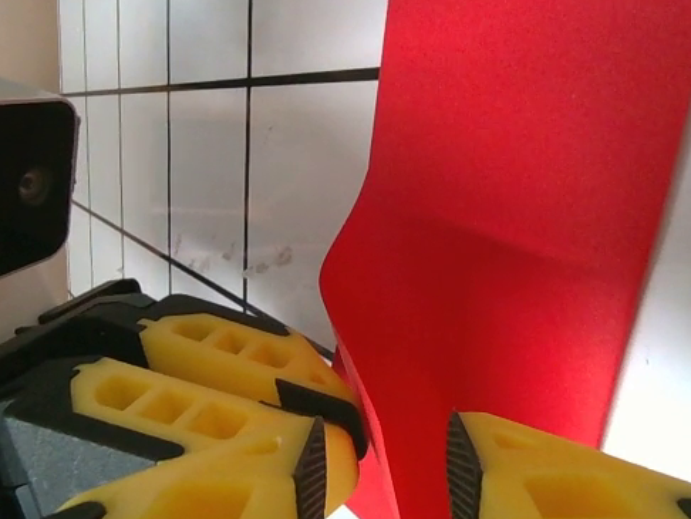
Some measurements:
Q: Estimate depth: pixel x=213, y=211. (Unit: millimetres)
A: around 285 millimetres
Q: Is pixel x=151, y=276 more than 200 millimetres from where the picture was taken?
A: yes
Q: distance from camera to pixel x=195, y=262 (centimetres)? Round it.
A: around 31 centimetres
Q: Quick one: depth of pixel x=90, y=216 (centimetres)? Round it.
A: around 50 centimetres
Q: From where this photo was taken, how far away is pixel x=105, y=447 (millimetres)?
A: around 110 millimetres
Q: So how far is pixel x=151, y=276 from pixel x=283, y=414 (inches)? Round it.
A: around 11 inches
